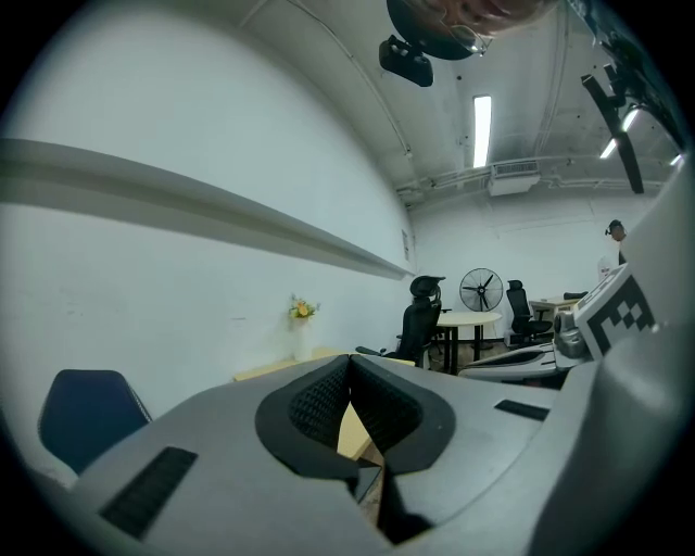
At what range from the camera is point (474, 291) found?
2.865 metres

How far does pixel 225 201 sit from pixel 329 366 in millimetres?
807

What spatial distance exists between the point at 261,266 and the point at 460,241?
392.6 cm

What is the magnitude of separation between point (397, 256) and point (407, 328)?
1584 millimetres

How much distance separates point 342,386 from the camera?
90mm

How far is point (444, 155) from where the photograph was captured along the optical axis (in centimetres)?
221.8

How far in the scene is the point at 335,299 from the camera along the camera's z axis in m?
1.312

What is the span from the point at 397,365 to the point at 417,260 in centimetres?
402.2

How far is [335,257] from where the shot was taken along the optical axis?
54.01 inches

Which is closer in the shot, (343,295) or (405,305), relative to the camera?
(343,295)

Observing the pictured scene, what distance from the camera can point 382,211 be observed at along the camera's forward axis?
2.115 meters

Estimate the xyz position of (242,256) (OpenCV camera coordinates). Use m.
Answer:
(-0.512, -0.095, 0.721)

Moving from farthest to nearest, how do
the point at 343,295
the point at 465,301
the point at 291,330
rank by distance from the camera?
the point at 465,301, the point at 343,295, the point at 291,330

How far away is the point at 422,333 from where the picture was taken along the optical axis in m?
1.217

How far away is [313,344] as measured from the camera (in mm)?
1052

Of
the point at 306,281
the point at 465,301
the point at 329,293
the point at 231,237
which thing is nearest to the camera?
the point at 231,237

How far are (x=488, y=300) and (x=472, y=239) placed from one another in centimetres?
136.3

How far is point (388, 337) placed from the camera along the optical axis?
2.236 m

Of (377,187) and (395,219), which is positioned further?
(395,219)

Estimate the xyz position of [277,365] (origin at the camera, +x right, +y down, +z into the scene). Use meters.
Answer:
(-0.365, 0.469, 0.757)

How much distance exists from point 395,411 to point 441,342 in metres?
3.636

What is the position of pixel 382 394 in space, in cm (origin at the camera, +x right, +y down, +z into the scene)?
(1.8, 5.9, 7.0)

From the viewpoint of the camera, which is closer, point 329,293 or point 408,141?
point 329,293
